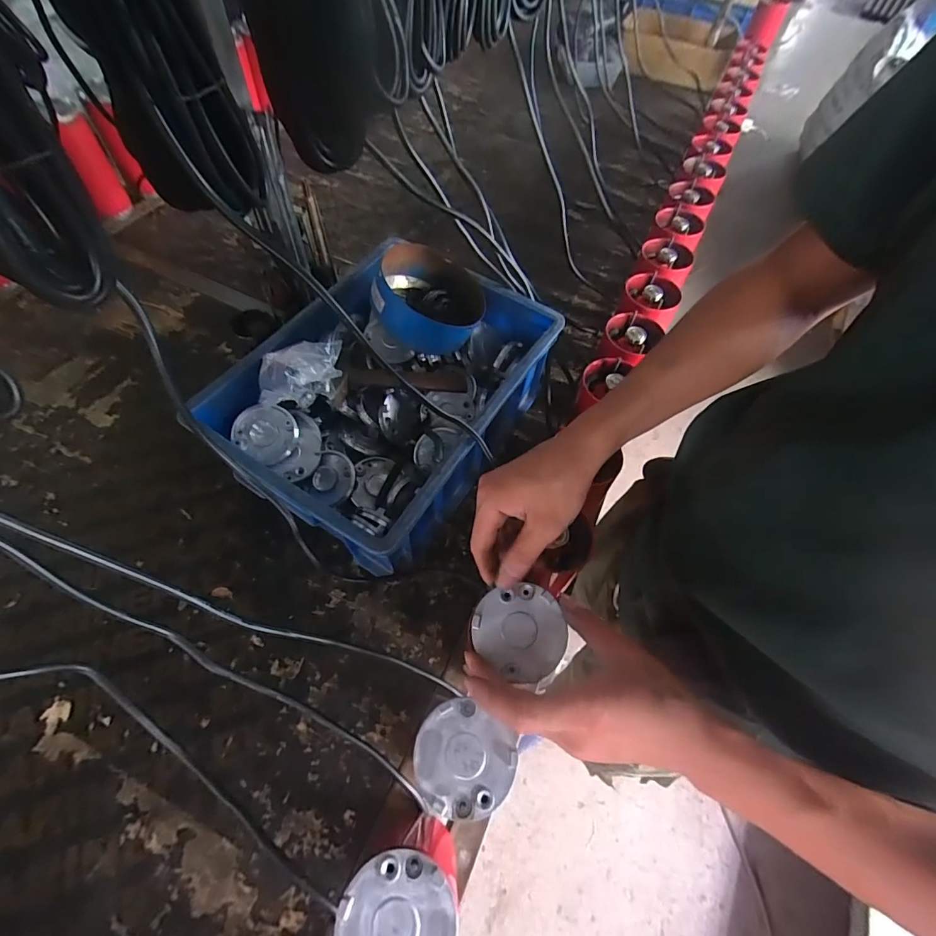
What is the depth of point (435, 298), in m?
0.558
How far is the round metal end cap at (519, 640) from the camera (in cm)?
35.6
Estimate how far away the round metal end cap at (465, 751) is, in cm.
32.1
